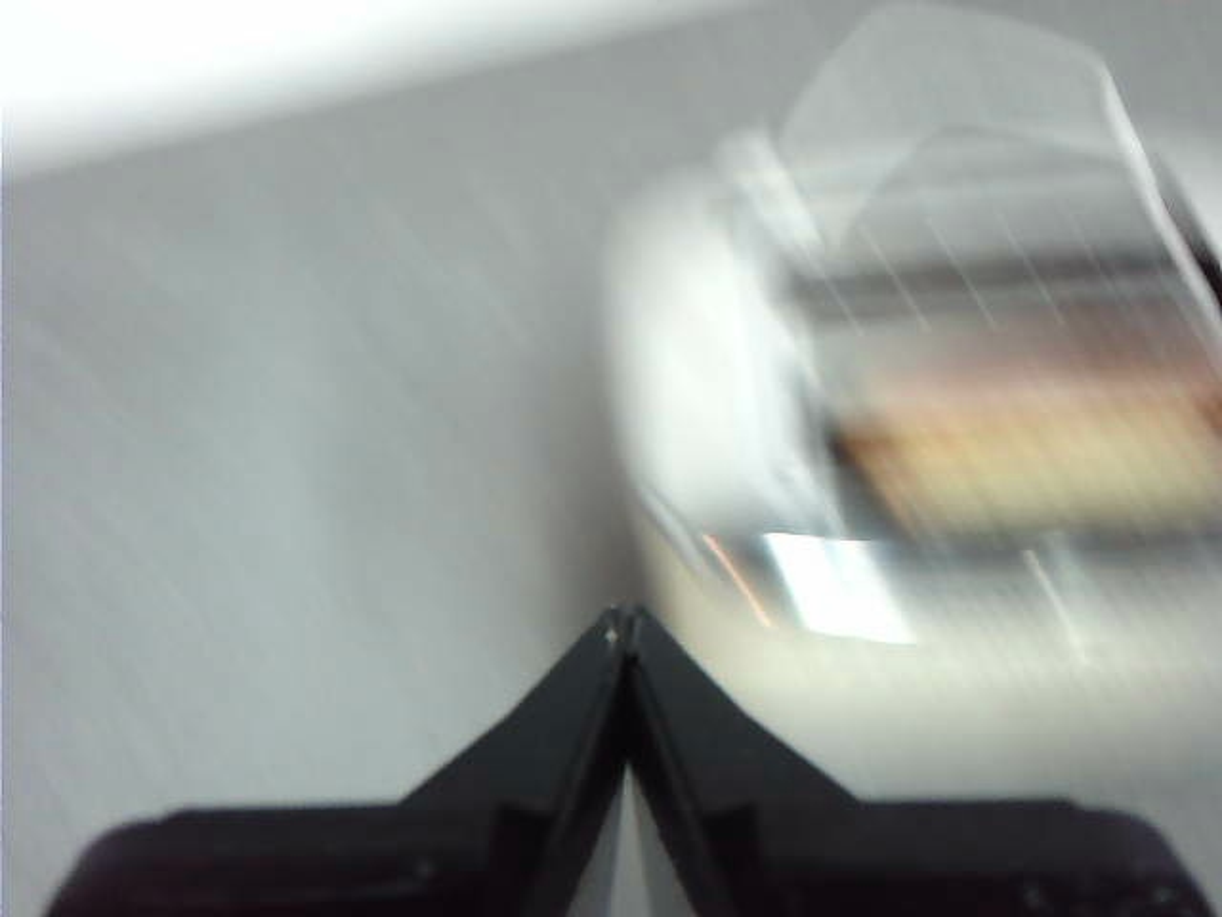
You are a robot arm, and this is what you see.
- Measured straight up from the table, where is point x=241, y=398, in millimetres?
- approximately 0 mm
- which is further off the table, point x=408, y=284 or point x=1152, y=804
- point x=1152, y=804
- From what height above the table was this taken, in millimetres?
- approximately 429 mm
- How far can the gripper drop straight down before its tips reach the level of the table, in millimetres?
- approximately 305 mm
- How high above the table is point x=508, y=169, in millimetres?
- approximately 26 mm
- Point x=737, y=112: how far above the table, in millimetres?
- approximately 44 mm
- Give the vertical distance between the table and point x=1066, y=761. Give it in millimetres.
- approximately 36 mm
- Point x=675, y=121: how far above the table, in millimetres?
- approximately 40 mm
